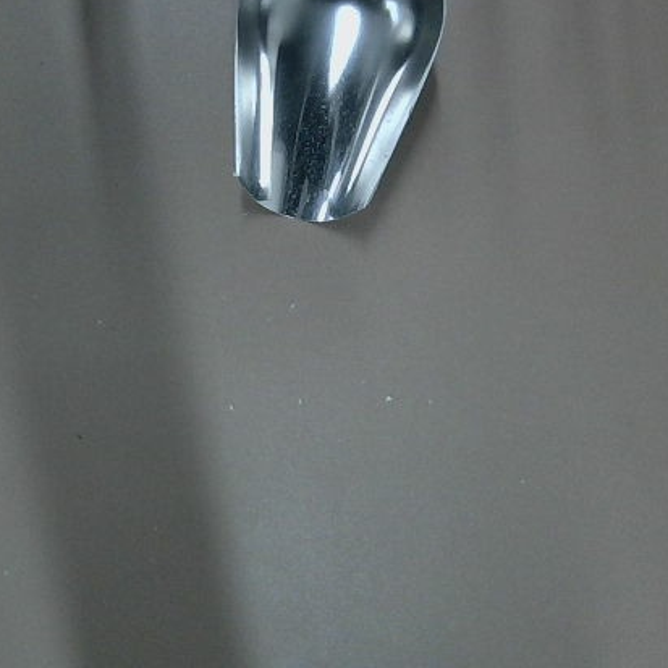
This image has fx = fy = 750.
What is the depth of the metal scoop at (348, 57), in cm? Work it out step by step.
Real span ≈ 9.6 cm
Endpoints: (235, 52), (434, 61)
Span in the image = √((434 − 235)² + (61 − 52)²) = 199 px
Depth = focal length × real span ÷ span in the image = 750 × 9.6 ÷ 199 = 36.2 cm
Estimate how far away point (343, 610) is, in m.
0.390
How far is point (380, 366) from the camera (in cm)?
38.7
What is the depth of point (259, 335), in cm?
38.8
